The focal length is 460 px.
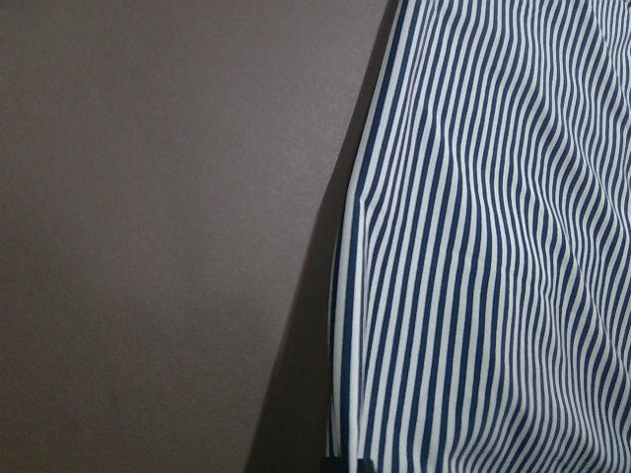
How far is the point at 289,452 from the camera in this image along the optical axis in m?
0.164

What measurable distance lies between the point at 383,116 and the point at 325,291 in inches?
3.25

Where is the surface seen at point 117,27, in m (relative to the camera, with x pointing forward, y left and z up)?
(0.156, 0.068, 0.072)

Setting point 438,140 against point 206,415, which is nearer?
point 206,415

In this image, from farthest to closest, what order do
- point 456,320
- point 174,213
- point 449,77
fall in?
point 449,77
point 456,320
point 174,213

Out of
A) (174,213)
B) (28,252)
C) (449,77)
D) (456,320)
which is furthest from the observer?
(449,77)

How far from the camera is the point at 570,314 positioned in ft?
0.790

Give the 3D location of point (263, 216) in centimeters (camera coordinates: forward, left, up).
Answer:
(17.2, 2.0, 0.9)

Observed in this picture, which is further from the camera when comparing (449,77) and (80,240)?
(449,77)

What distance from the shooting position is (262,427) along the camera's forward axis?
0.160m

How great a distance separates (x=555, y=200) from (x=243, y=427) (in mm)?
201

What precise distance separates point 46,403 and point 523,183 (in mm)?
227

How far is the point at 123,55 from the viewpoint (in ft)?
0.510

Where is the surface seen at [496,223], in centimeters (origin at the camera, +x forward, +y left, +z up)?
(21.8, -8.6, 0.8)

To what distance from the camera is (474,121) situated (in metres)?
0.232

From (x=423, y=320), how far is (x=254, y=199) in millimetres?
86

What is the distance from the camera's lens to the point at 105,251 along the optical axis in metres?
0.144

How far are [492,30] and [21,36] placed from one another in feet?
0.724

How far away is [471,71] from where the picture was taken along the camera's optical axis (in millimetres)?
238

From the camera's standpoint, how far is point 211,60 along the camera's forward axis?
171mm

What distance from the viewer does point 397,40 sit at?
217 mm

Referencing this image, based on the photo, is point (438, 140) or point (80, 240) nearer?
point (80, 240)

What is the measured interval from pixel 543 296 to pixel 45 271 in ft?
0.704
